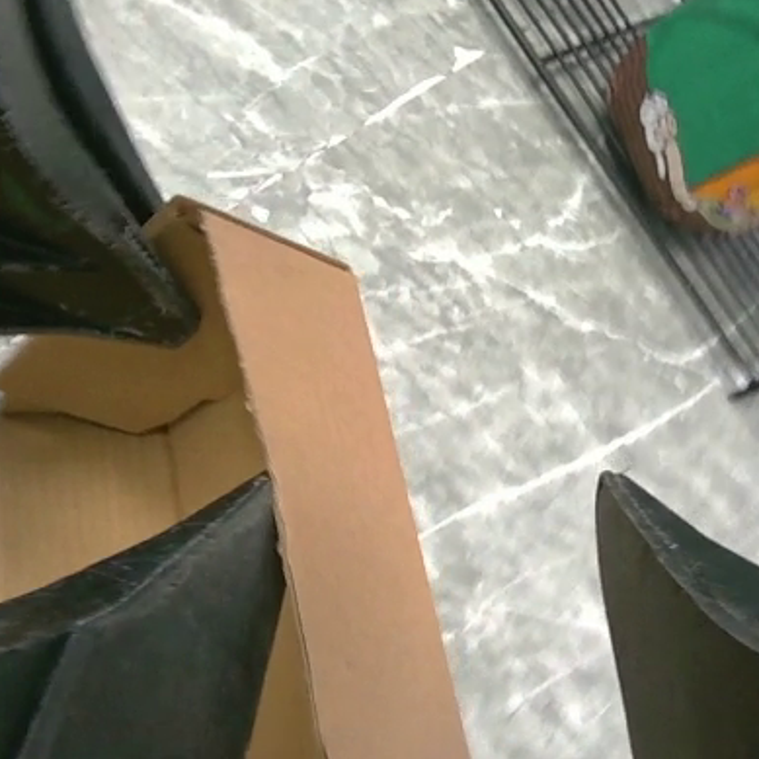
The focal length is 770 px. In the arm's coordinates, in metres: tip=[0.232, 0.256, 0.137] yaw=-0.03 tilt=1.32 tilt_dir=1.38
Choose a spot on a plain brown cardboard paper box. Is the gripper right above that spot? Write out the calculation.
Plain brown cardboard paper box: pixel (114, 439)
Going straight down, the gripper lands at: (393, 513)
Gap right in the picture ≈ -0.049 m
Gap up in the picture ≈ 0.038 m
Picture right, in the arm's axes = (cos(yaw), sin(yaw)) = (cos(-0.03), sin(-0.03)) = (1.000, -0.030)
Picture up, in the arm's axes = (-sin(yaw), cos(yaw)) = (0.030, 1.000)
Move = gap right × picture right + gap up × picture up = -0.049 × (1.000, -0.030) + 0.038 × (0.030, 1.000) = (-0.048, 0.039) m
Target = tip + move = (0.232, 0.256) + (-0.048, 0.039) = (0.184, 0.295) m
Length of the move = √((-0.048)² + 0.039²) = 0.062 m
Lined up (within 0.02 m)? 0.062 ≥ 0.02, so no
